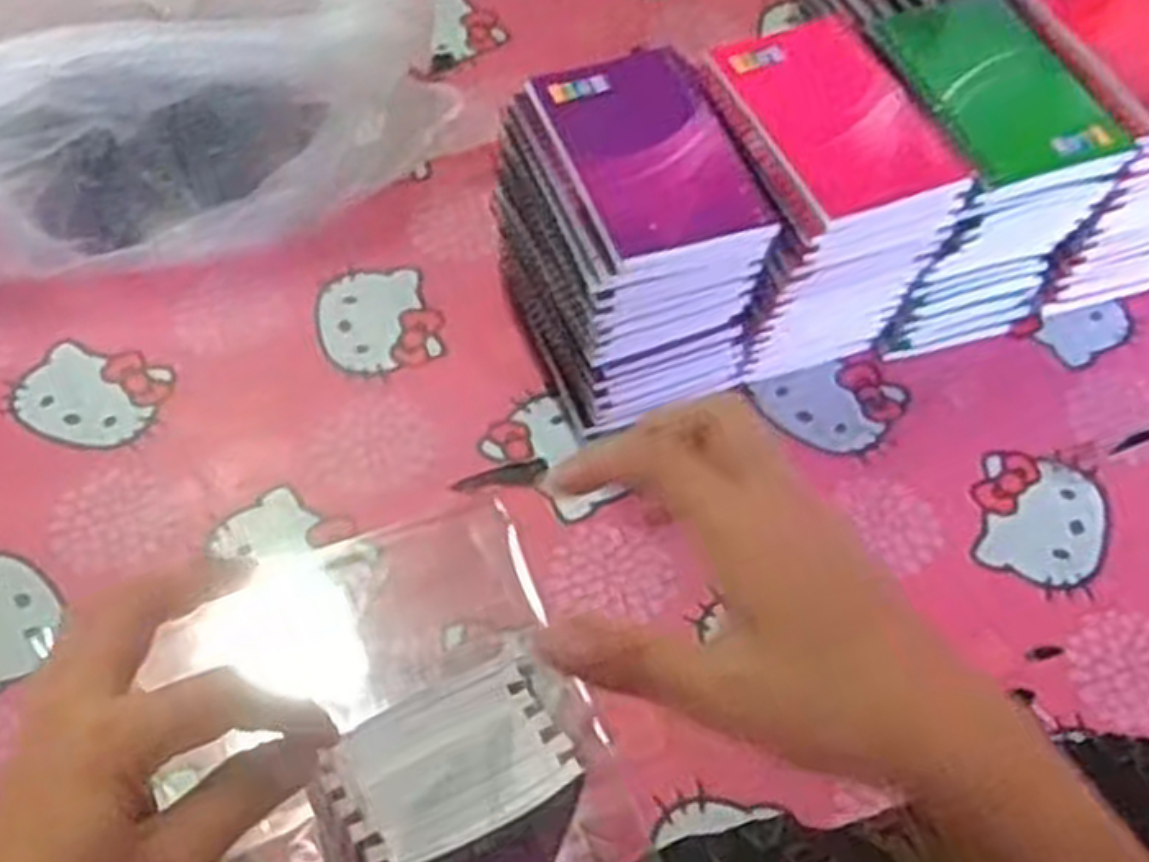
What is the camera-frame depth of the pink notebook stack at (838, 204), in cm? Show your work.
Edge pixels: (833, 18), (833, 366)
Actual span across the view ≈ 19.1 cm
Apparent span = 366 - 18 = 348 px
Focal length ≈ 1270 px
Depth = focal length * actual span / apparent span = 1270 * 19.1 / 348 = 69.7 cm
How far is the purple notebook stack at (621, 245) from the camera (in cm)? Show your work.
Edge pixels: (638, 50), (638, 420)
Actual span across the view ≈ 19.8 cm
Apparent span = 420 - 50 = 370 px
Depth = focal length * actual span / apparent span = 1270 * 19.8 / 370 = 68.0 cm
